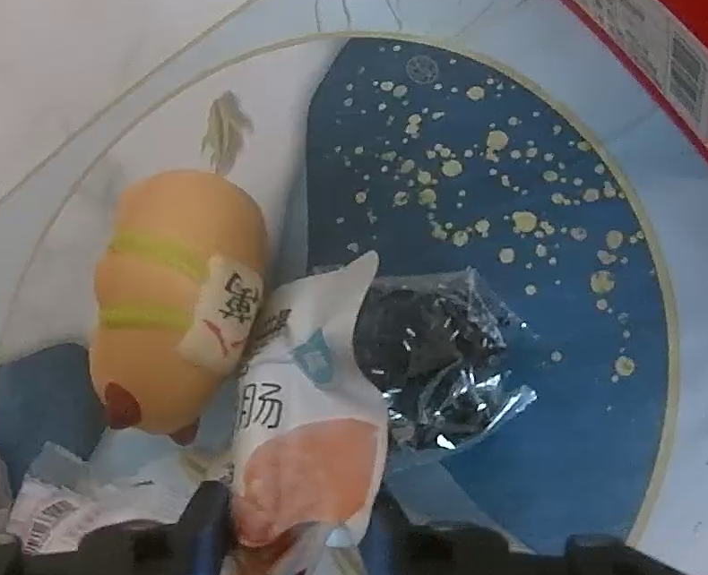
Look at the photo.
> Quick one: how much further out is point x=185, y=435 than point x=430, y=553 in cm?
9.0 centimeters
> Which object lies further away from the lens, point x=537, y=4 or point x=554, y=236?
point x=537, y=4
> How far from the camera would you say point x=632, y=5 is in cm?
15.7 centimeters
